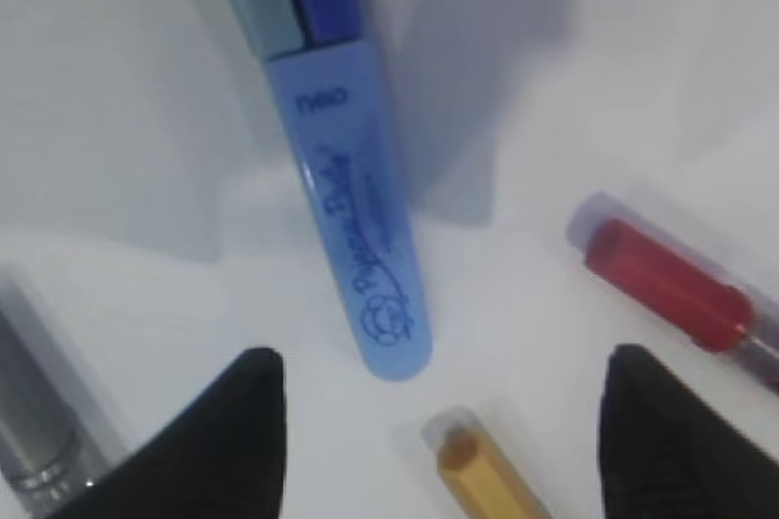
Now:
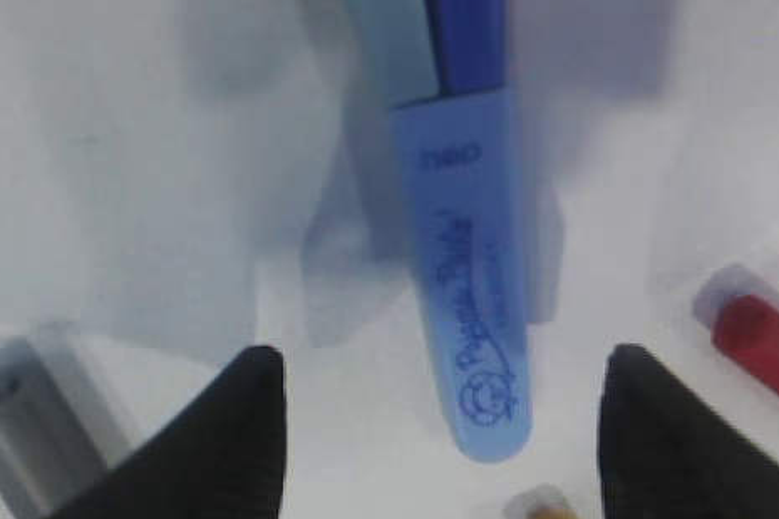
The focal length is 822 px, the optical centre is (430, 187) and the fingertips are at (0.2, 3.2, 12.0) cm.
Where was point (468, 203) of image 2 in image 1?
[343, 140]
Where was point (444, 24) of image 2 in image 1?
out of view
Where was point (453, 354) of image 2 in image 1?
[349, 279]
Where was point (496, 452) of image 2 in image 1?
[401, 371]
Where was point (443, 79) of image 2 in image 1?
[306, 34]
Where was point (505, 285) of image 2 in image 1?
[386, 214]
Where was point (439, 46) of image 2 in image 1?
[300, 5]
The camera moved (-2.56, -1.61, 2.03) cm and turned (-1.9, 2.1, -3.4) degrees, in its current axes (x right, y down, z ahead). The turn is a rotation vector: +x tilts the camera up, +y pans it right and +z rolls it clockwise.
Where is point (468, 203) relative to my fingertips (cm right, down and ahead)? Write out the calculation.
Same point in image 1: (343, 140)
Lens distortion: small
Corrected for the turn = (343, 140) rotated by (1.9, -2.1, 3.4) degrees = (316, 106)
Disparity in x = 316 − 468 = -152 px
Pixels from centre = 316 − 430 = -114 px
Depth = (focal length × move right − pixels from centre × move ahead) / disparity = (822 × (-2.56) − (-114) × 2.03) / (-152) = (-2104.32 − (-231.42)) / (-152) = -1872.9 / (-152) = 12.3 cm
Right of the camera = (x − centre x) × depth / focal length = (468 − 430) × 12.3 / 822 = 0.6 cm
Down from the camera = (y − centre y) × depth / focal length = (203 − 187) × 12.3 / 822 = 0.2 cm
Offset = (right, down, depth) − fingertips = (0.6, 0.2, 12.3) − (0.2, 3.2, 12.0) = (0.4, -3.0, 0.3) cm
Between the fingers? no
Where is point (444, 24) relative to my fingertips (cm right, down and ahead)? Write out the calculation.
Same point in image 1: out of view, so can't triangulate
Depth ≈ 11.1 cm
Right of the camera = (x − centre x) × depth / focal length = (444 − 430) × 11.1 / 822 = 0.2 cm
Down from the camera = (y − centre y) × depth / focal length = (24 − 187) × 11.1 / 822 = -2.2 cm
Offset = (right, down, depth) − fingertips = (0.2, -2.2, 11.1) − (0.2, 3.2, 12.0) = (0.0, -5.4, -0.9) cm
Between the fingers? no
